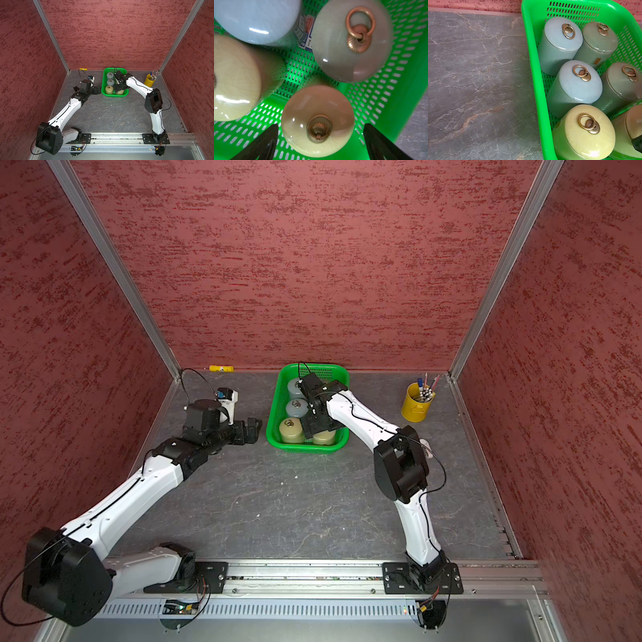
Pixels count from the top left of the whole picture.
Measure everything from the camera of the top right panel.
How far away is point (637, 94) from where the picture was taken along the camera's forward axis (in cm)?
27.6

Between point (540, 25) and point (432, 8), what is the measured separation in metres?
0.279

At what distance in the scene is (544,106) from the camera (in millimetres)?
218

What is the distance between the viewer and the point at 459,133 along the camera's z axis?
0.873ft

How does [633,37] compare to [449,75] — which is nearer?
[449,75]

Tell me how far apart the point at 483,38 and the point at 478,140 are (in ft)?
0.743

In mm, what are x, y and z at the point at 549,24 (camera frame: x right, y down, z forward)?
(27, -98, 318)

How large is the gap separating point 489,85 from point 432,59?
4.88 inches

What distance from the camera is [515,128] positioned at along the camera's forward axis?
0.291 metres

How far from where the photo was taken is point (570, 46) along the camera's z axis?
303 millimetres

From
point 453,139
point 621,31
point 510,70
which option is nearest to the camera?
point 453,139

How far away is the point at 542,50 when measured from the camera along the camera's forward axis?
1.095 feet

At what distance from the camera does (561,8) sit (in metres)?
0.386

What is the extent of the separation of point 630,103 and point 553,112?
0.464ft

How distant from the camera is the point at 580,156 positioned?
20.4 centimetres

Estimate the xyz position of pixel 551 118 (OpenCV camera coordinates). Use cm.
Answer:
(3.4, 7.5, 31.3)

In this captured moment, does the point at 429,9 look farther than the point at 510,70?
Yes

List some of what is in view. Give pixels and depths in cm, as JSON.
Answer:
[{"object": "cream tea canister", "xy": [636, 123], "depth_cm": 24.1}]
